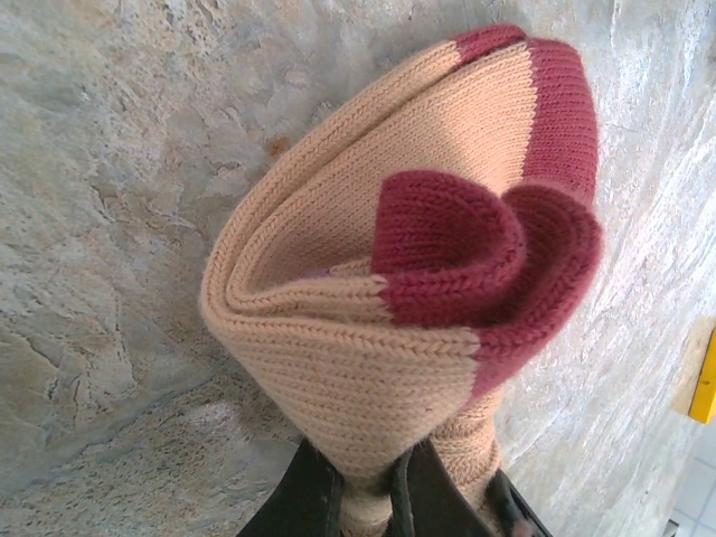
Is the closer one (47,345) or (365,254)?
(47,345)

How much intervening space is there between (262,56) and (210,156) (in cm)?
2.1

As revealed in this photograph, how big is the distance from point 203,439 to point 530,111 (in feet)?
0.370

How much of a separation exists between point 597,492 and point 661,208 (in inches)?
7.73

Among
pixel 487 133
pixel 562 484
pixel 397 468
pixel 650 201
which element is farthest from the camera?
pixel 562 484

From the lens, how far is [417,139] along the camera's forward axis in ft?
0.325

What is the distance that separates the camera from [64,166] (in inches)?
2.70

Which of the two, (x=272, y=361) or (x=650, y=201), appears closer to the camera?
(x=272, y=361)

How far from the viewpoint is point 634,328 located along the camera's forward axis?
0.250 metres

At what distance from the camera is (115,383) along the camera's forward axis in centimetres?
8.2

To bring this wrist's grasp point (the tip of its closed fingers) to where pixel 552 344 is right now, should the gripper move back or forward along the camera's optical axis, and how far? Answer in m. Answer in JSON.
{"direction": "forward", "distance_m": 0.094}

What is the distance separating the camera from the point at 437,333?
67mm

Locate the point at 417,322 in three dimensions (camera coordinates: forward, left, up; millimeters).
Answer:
(71, -10, -8)

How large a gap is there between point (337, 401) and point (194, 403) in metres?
0.040

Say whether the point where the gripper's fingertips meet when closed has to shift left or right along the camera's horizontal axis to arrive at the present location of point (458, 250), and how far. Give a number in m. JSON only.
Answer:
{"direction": "right", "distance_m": 0.018}

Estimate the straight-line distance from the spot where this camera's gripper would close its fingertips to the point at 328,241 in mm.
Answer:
40

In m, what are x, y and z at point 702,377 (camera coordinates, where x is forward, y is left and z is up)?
(0.386, -0.308, -0.095)

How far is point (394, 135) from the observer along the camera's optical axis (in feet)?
0.314

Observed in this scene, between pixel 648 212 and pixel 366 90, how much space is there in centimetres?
18.9

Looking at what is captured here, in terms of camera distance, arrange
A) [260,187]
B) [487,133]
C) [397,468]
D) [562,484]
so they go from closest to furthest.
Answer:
[397,468] < [260,187] < [487,133] < [562,484]

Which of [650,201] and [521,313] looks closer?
[521,313]

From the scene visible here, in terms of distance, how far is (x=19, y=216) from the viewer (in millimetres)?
67

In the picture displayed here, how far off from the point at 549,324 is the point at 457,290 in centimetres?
1.5

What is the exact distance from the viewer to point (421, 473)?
0.062m

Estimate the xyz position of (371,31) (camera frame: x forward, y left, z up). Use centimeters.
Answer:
(9.5, -0.3, 5.2)

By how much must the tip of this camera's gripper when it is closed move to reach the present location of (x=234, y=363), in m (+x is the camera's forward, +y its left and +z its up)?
(0.001, 0.028, 0.012)

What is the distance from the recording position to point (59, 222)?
0.070 meters
